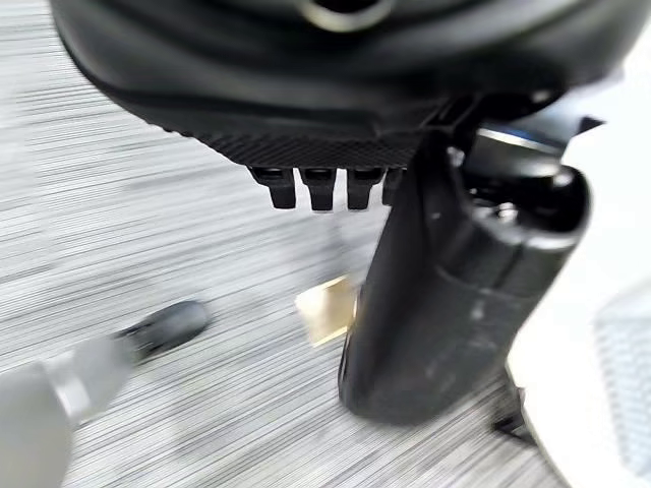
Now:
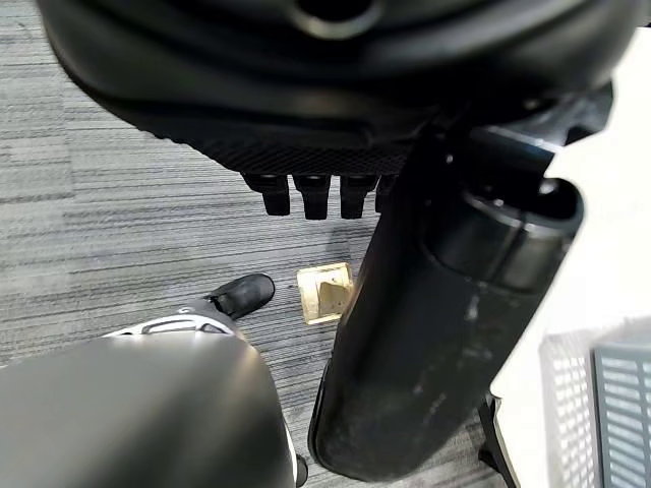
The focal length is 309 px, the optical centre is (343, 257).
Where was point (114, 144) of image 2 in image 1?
[128, 190]
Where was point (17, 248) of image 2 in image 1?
[55, 309]
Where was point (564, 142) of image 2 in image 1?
on the gripper
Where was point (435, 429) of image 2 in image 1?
on the gripper
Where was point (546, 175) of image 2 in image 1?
on the gripper
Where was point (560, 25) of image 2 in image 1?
on the gripper
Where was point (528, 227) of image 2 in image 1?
on the gripper
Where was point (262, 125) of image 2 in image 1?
on the gripper
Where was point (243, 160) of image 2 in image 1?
on the gripper
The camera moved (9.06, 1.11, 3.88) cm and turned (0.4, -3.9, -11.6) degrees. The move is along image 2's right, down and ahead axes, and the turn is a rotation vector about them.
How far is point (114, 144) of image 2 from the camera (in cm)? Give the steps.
Same point in image 1: (128, 190)
Lens distortion: small
Without the rotation = (128, 190) rotated by (-0.4, 3.9, 11.6) degrees = (175, 157)
Shift in x = 175 - 114 = 61 px
Pixels from centre = 175 - 343 = -168 px
Depth = (focal length × move right - pixels from centre × move ahead) / shift = (309 × 9.06 - (-168) × 3.88) / 61 = (2799.54 - (-651.84)) / 61 = 3451.38 / 61 = 56.6 cm
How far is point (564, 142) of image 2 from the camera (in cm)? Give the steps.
Same point in image 1: it moves with the camera, so can't triangulate
Depth ≈ 4.7 cm
